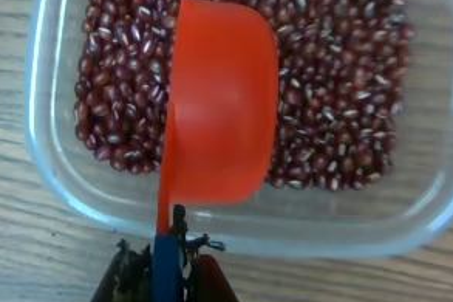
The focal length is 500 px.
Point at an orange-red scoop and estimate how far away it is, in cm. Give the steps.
Position in the image: (224, 56)
Edges: (212, 202), (233, 4)
Apparent span = sqrt((233 - 212)^2 + (202 - 4)^2) = 199 px
Actual span: about 5.6 cm
Distance from the camera = focal length * actual span / apparent span = 500 * 5.6 / 199 = 14.1 cm
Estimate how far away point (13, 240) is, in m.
0.244
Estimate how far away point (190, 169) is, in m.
0.129
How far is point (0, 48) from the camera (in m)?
0.239
